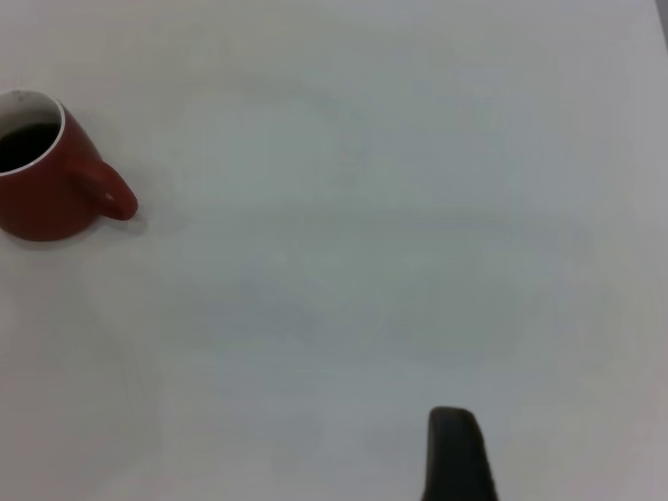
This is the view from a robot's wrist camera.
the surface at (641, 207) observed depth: 56.6 centimetres
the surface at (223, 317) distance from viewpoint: 51.5 centimetres
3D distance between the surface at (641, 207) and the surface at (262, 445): 35.3 centimetres
